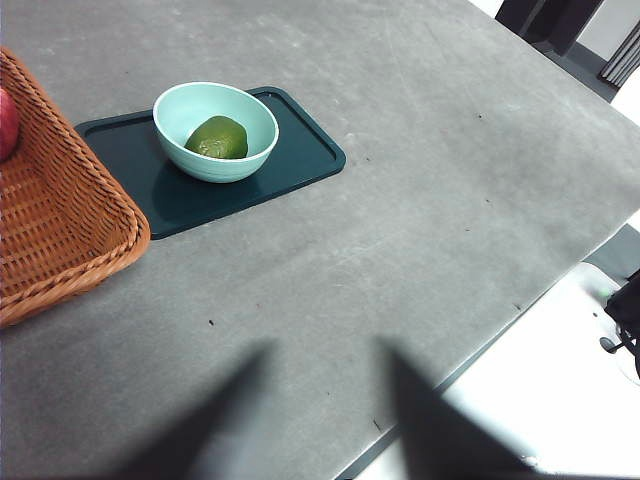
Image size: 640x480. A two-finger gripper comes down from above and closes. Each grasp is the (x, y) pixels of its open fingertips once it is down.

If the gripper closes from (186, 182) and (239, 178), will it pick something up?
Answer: No

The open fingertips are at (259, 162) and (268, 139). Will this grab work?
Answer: No

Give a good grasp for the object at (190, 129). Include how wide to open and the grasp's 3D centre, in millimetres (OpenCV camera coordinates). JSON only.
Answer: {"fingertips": [[245, 147], [282, 153]], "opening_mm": 41, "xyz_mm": [-70, -99, 501]}

